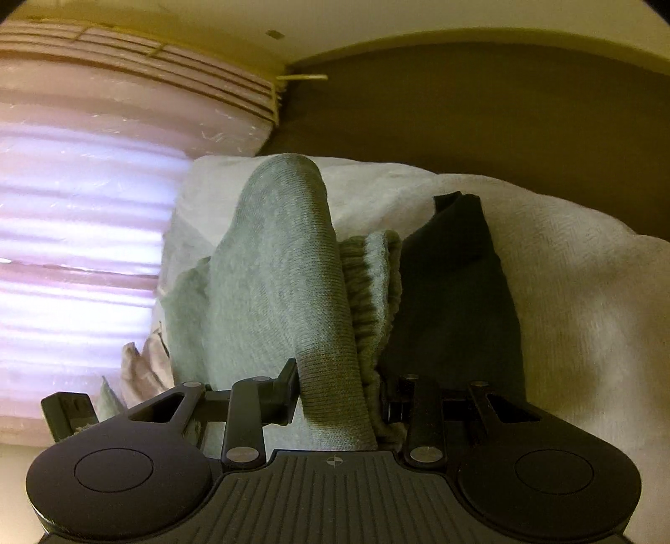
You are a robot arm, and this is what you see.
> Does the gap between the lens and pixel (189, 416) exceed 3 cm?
Yep
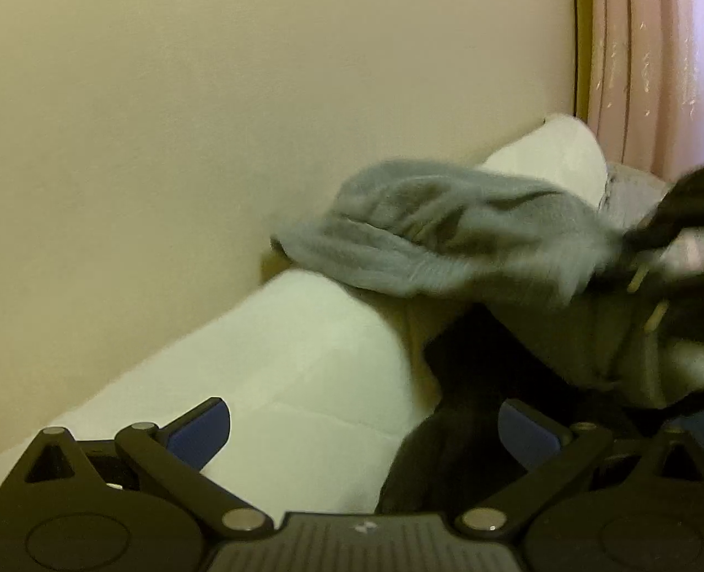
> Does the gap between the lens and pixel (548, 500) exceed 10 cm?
Nope
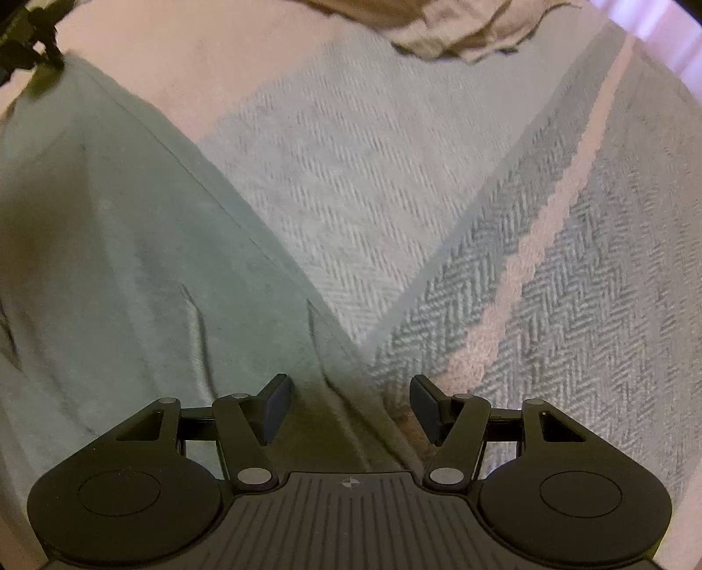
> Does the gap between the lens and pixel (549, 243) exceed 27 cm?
Nope
